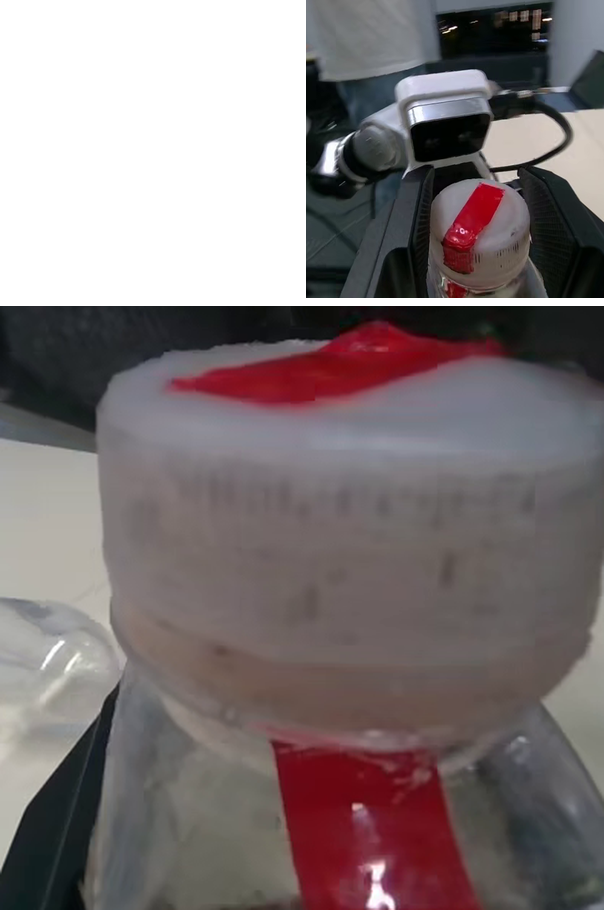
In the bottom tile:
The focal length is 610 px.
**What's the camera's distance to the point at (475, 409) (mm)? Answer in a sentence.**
From where the picture was taken, the point at (475, 409) is about 61 millimetres away.

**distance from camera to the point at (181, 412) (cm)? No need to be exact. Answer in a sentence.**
From the lens, the point at (181, 412) is about 6 centimetres away.

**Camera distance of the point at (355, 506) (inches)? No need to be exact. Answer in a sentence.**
Measured from the camera, the point at (355, 506) is 2 inches away.

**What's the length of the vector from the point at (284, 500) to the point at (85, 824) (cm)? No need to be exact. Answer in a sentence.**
As the crow flies, the point at (284, 500) to the point at (85, 824) is 4 centimetres.

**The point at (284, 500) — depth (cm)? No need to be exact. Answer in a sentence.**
Seen from the camera, the point at (284, 500) lies at a depth of 6 centimetres.

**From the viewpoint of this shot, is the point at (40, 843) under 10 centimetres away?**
Yes

